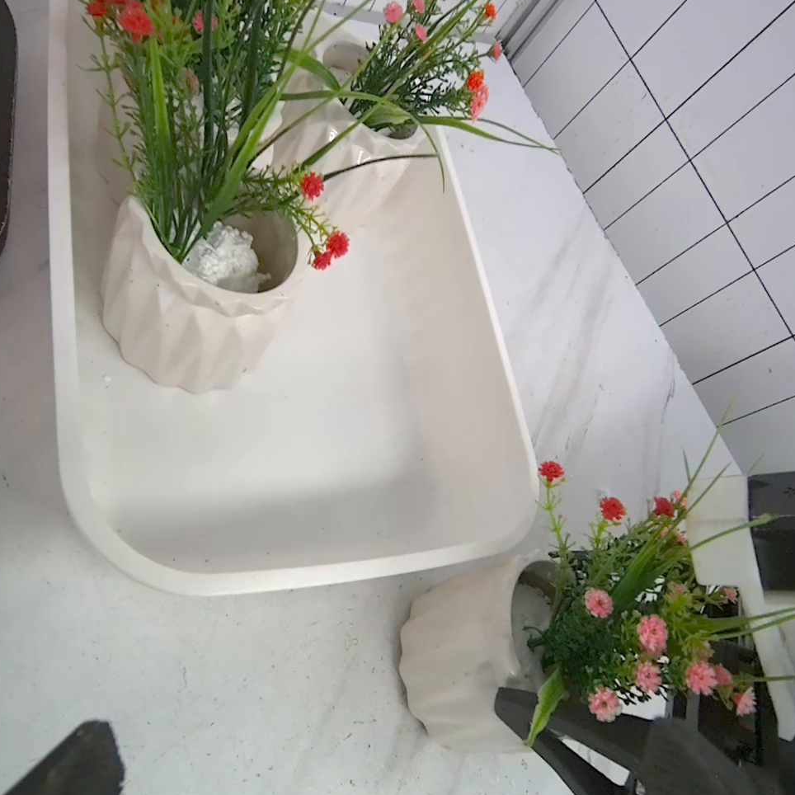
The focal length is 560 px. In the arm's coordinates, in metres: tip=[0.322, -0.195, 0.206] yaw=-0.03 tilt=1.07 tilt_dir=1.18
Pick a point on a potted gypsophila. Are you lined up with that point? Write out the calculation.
Potted gypsophila: pixel (402, 83)
Going straight down, the gripper lands at: (130, 746)
Offset right in the image ≈ 0.067 m
Offset up in the image ≈ 0.326 m
Image right, in the arm's axes = (cos(yaw), sin(yaw)) = (cos(-0.03), sin(-0.03)) = (1.000, -0.030)
Image up, in the arm's axes = (-sin(yaw), cos(yaw)) = (0.030, 1.000)
Move = offset right × image right + offset up × image up = 0.067 × (1.000, -0.030) + 0.326 × (0.030, 1.000) = (0.077, 0.324) m
Target = tip + move = (0.322, -0.195) + (0.077, 0.324) = (0.399, 0.129) m
Distance to move = √(0.077² + 0.324²) = 0.333 m
Lined up (within 0.02 m)? 0.333 ≥ 0.02, so no
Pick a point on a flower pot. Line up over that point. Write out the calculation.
Flower pot: pixel (192, 331)
Going straight down, the gripper lands at: (130, 746)
Offset right in the image ≈ -0.016 m, ignoring height (the point only appears right of the landing spot because of the viewpoint)
Offset up in the image ≈ 0.160 m
Image right, in the arm's axes = (cos(yaw), sin(yaw)) = (cos(-0.03), sin(-0.03)) = (1.000, -0.030)
Image up, in the arm's axes = (-sin(yaw), cos(yaw)) = (0.030, 1.000)
Move = offset right × image right + offset up × image up = -0.016 × (1.000, -0.030) + 0.160 × (0.030, 1.000) = (-0.011, 0.160) m
Target = tip + move = (0.322, -0.195) + (-0.011, 0.160) = (0.311, -0.035) m
Distance to move = √((-0.011)² + 0.160²) = 0.160 m
Lined up before the move (within 0.02 m)? 0.160 ≥ 0.02, so no
